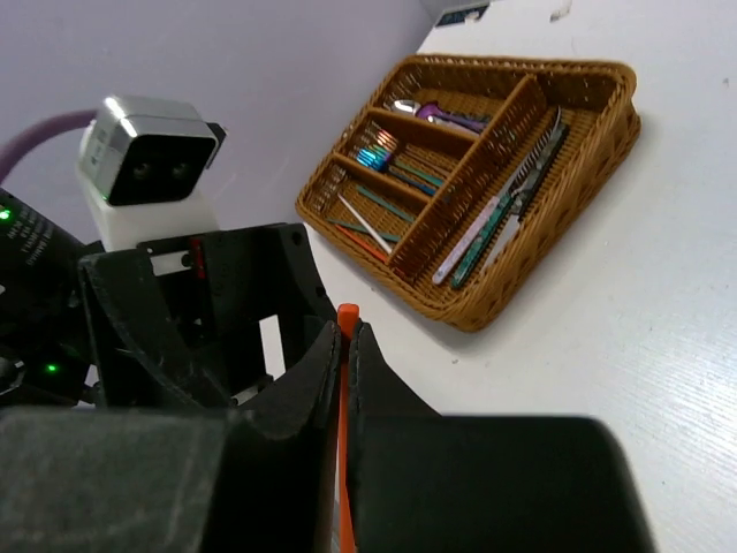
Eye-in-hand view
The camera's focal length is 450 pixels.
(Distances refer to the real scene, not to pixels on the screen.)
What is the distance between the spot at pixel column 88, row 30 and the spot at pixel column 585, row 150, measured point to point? ~62 centimeters
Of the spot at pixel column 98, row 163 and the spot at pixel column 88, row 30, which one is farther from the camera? the spot at pixel column 88, row 30
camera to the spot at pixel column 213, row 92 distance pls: ~68 centimeters
